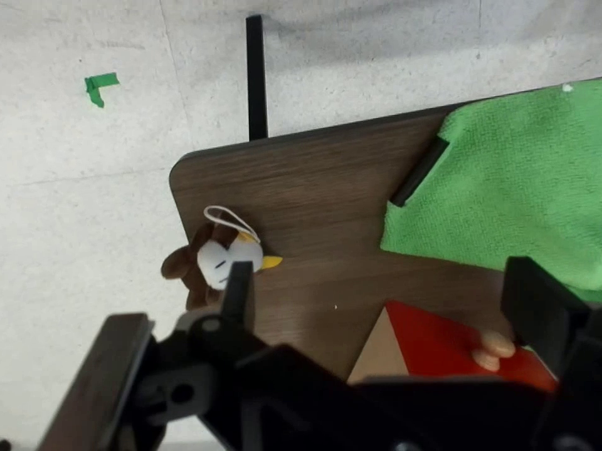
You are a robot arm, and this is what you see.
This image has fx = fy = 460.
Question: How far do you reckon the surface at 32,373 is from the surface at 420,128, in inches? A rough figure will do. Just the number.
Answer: 59

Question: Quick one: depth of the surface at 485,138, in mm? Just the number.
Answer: 275

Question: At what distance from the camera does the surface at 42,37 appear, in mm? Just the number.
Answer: 985

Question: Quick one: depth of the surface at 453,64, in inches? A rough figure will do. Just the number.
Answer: 39

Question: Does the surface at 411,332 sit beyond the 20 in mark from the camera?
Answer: No

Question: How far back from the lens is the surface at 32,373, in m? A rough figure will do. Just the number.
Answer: 1.39

